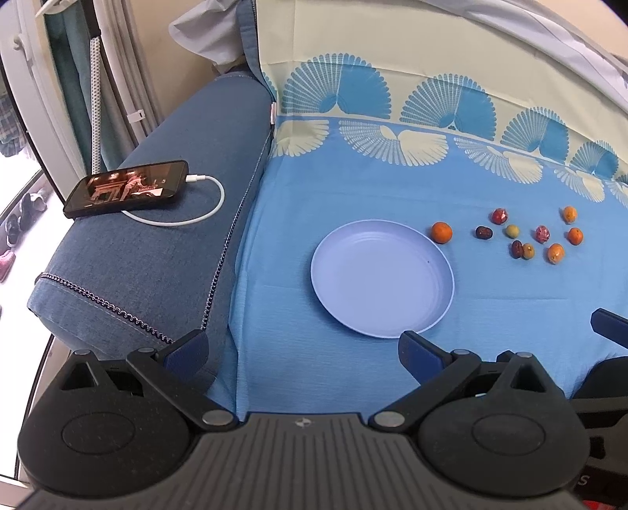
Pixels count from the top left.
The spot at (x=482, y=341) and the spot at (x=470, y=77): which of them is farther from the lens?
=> The spot at (x=470, y=77)
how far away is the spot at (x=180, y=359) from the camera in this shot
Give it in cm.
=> 10.5cm
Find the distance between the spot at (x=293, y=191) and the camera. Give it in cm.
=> 53.4cm
